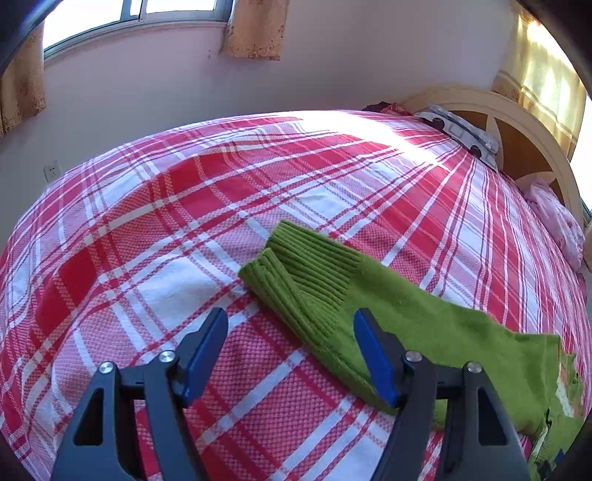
Input: camera distance: point 209,143 less than point 172,331? Answer yes or no.
Output: No.
Input: Would you say the plaid sheet at 148,241 lies more than 0.1 m from where the camera is? Answer yes or no.
Output: Yes.
